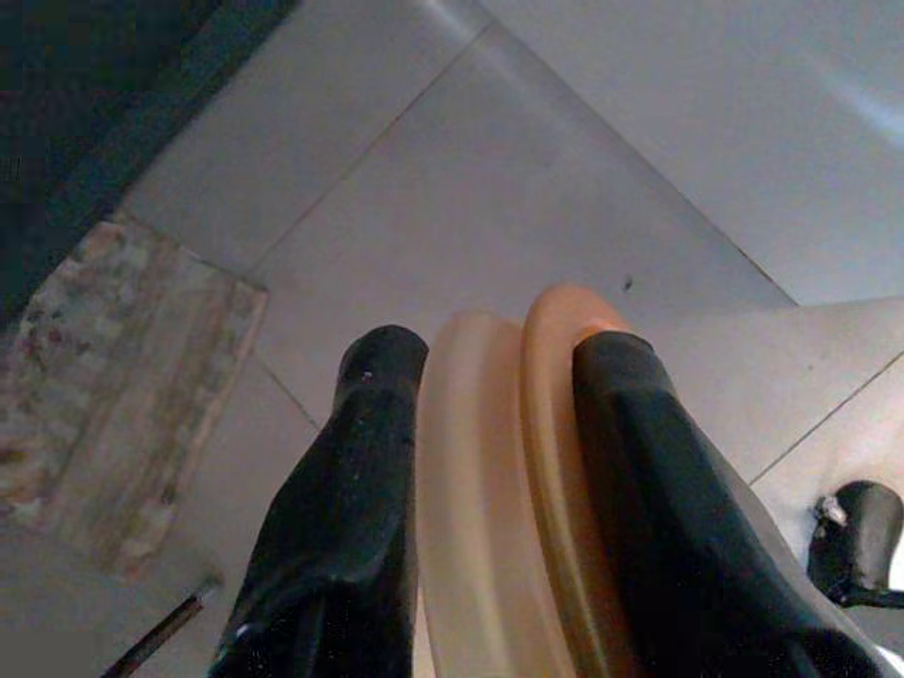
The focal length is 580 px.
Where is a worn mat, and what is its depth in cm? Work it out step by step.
Position in the image: (115, 383)
Opposite edges: (45, 530), (170, 239)
Size in the image = sqrt((170 - 45)**2 + (530 - 239)**2) = 317 px
True size ~ 41.6 cm
Distance = focal length * true size / size in the image = 580 * 41.6 / 317 = 76.1 cm
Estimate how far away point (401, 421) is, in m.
0.07
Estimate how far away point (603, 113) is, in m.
0.63
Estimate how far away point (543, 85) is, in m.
0.66
